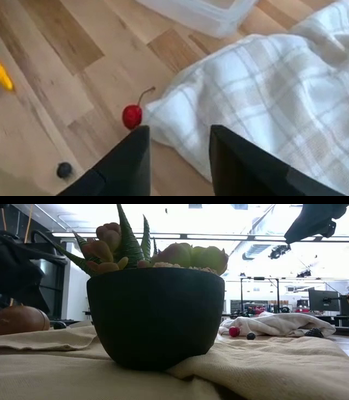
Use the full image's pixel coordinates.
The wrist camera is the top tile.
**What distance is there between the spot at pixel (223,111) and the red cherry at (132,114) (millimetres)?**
I get 86 millimeters.

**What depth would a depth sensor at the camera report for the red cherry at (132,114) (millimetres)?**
It's roughly 321 millimeters from the lens.

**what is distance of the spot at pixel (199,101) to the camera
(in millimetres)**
About 316 millimeters from the camera.

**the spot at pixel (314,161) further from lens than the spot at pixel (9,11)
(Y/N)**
N

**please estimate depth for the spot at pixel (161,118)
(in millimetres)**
It's about 296 millimeters away.

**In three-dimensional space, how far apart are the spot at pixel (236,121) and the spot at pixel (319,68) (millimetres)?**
My estimate is 101 millimeters.

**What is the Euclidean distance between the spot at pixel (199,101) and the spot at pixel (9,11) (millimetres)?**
It's about 279 millimeters.

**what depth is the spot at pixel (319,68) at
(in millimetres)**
The depth is 323 millimeters.

